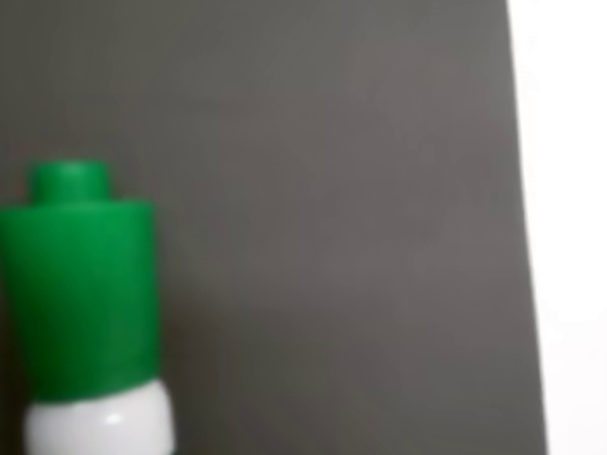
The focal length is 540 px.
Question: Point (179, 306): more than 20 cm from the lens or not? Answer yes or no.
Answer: No.

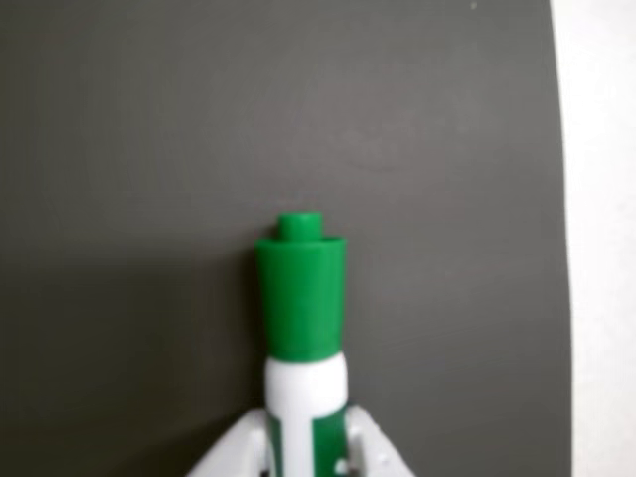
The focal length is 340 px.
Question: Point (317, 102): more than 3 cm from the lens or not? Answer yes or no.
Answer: Yes.

